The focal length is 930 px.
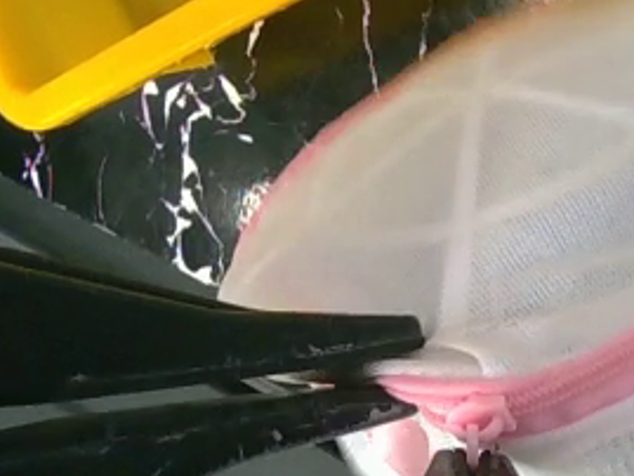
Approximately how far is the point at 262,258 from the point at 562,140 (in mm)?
70

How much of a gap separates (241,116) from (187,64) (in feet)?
0.08

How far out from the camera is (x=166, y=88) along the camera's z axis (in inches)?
14.33

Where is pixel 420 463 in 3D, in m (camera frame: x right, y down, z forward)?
(0.017, 0.038, 0.152)

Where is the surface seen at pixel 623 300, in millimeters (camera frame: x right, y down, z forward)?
(49, 10, 142)

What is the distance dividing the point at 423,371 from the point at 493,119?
55 millimetres

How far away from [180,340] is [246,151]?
22.5 cm

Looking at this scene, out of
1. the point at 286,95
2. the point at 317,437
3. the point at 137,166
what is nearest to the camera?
the point at 317,437

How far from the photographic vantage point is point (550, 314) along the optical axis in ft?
0.48

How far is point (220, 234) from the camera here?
36.8 cm

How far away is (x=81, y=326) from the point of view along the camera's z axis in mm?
122

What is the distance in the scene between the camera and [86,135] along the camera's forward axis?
0.40 m

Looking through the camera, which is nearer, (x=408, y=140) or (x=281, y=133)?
(x=408, y=140)

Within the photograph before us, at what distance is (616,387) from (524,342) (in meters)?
0.02

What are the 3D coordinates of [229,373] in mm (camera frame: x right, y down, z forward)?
(-12, 19, 134)

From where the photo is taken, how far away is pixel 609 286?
0.14 m

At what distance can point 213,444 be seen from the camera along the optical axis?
13.1 cm

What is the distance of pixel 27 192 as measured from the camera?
0.43 metres

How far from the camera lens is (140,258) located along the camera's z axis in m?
0.40

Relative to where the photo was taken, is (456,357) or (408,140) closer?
(456,357)

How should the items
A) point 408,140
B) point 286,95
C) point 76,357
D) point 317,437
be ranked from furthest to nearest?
point 286,95, point 408,140, point 317,437, point 76,357

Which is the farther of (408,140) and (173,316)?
(408,140)

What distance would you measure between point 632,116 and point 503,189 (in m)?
0.03
